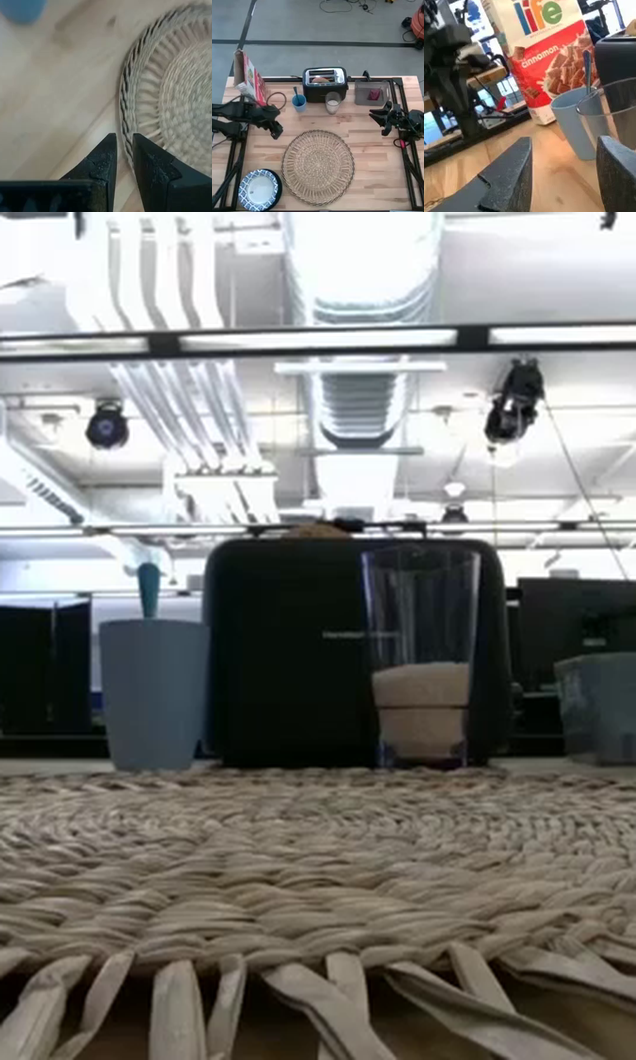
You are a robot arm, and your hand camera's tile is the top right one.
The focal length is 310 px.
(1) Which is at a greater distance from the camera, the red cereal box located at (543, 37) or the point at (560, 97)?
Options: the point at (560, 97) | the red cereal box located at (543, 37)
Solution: the red cereal box located at (543, 37)
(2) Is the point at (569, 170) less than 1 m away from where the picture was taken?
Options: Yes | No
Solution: Yes
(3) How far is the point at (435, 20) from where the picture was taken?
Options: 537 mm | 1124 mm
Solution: 537 mm
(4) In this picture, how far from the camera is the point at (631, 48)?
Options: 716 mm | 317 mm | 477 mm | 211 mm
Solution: 317 mm
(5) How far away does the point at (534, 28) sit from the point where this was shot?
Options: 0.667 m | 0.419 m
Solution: 0.667 m
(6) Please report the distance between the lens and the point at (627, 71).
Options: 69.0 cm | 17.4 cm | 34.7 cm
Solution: 34.7 cm
